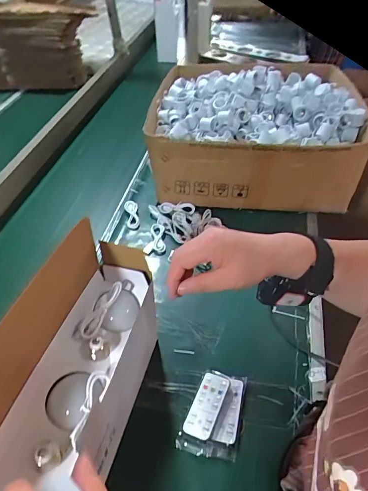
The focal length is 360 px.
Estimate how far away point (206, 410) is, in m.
0.482
